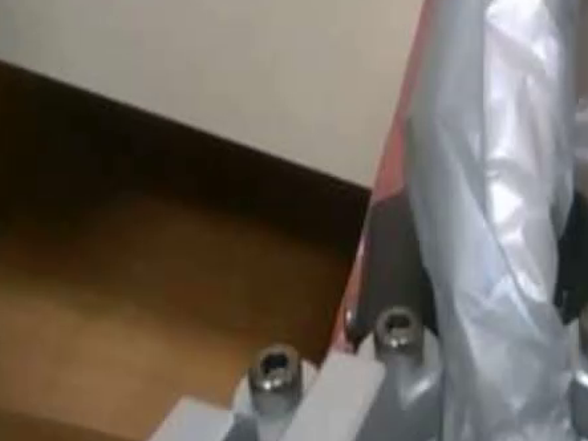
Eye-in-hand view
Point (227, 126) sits 35.3 centimetres from the camera.
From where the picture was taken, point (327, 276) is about 62.3 centimetres away.
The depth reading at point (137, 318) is 55.1 centimetres.
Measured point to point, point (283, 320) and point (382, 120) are 27.1 centimetres apart.
